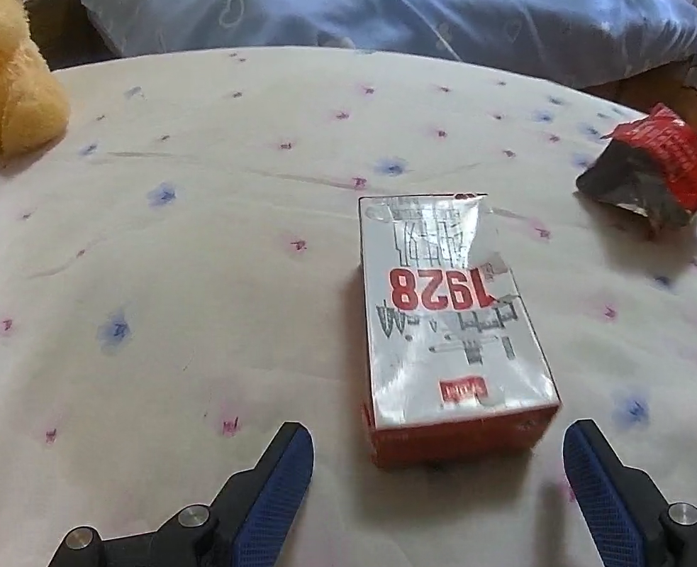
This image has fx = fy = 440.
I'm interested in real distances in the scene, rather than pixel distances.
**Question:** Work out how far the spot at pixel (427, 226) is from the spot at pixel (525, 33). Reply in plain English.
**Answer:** About 56.4 cm, straight-line.

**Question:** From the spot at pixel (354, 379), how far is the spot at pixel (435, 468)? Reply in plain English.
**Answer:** Roughly 4.1 cm in a straight line.

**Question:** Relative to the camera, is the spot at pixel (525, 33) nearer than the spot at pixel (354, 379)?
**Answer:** No

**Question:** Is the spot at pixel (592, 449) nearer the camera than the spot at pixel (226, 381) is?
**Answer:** Yes

